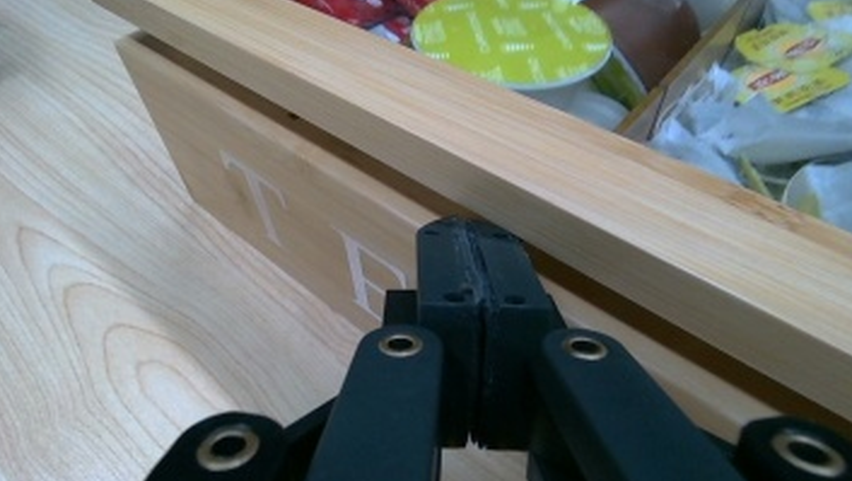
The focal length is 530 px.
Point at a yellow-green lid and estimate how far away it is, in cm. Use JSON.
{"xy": [508, 37], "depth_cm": 13.8}
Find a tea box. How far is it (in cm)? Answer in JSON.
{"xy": [271, 184], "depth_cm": 15.6}
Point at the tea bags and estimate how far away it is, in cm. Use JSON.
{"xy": [800, 66], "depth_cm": 17.2}
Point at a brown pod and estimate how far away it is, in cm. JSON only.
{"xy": [655, 22], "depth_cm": 16.0}
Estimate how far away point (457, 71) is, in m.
0.10
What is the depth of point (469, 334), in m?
0.08
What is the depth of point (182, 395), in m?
0.17
